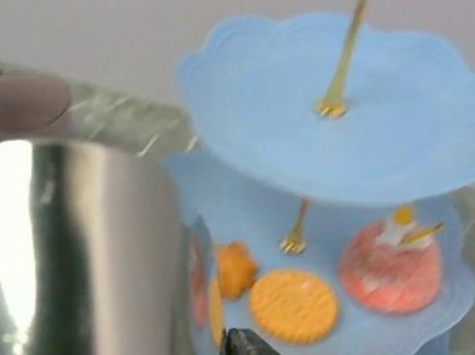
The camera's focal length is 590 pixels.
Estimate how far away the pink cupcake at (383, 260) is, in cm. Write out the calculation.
Real size ≈ 5.2 cm
Edges: (342, 260), (440, 260)
Apparent size = 440 − 342 = 98 px
Depth = focal length × real size / apparent size = 590 × 5.2 / 98 = 31.3 cm
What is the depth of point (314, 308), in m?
0.32
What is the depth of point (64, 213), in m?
0.09
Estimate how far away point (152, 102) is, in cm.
64.3
